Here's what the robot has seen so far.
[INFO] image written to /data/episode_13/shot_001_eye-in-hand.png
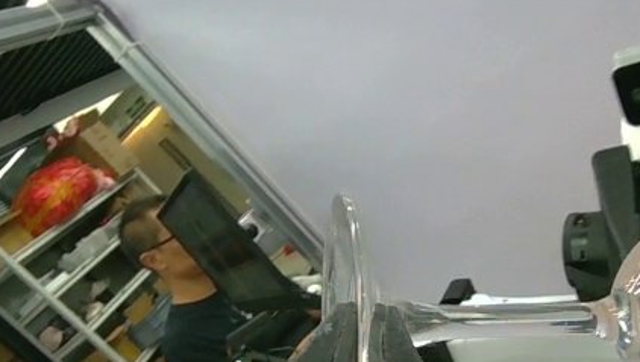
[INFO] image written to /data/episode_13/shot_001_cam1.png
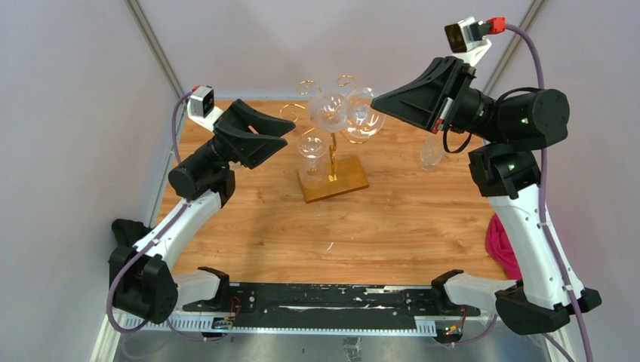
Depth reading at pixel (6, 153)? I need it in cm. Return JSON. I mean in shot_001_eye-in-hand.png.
{"estimate_cm": 473.4}
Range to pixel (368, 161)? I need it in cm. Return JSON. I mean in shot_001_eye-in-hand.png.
{"estimate_cm": 86.6}
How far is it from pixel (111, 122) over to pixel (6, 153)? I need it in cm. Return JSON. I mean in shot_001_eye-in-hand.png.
{"estimate_cm": 71.3}
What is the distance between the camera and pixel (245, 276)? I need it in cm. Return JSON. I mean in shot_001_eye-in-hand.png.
{"estimate_cm": 87.5}
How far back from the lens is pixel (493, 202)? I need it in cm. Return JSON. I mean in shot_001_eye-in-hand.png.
{"estimate_cm": 83.4}
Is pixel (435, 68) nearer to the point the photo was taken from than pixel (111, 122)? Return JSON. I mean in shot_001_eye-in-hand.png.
{"estimate": true}
